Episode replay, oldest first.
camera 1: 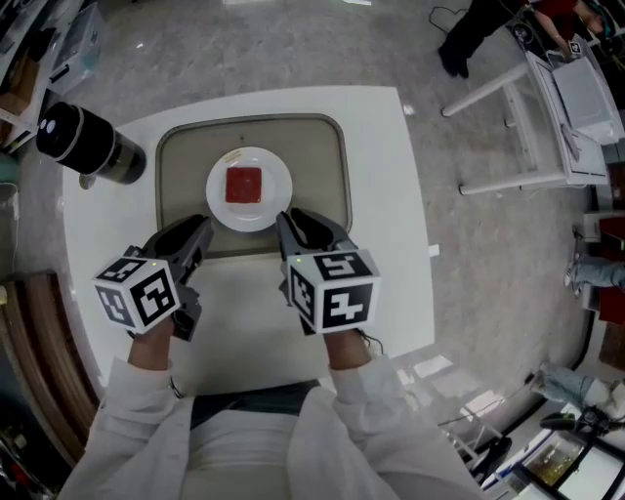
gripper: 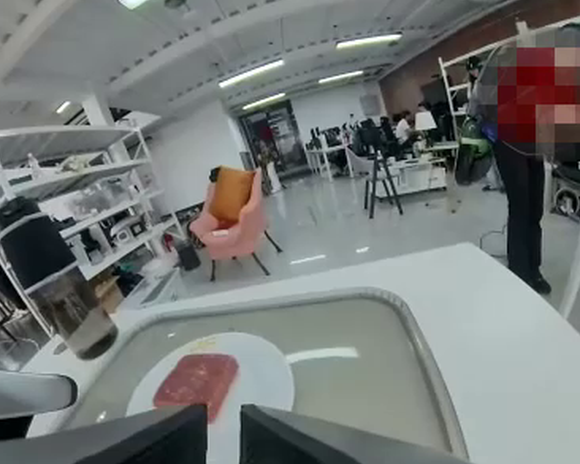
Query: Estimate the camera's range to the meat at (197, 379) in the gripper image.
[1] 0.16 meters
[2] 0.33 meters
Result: 1
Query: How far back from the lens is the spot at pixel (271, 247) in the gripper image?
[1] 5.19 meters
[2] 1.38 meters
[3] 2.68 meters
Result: 3
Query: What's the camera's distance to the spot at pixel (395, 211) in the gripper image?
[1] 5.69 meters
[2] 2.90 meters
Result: 2
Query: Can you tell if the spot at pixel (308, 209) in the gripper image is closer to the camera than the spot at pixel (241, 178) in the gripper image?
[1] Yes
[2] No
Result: 2
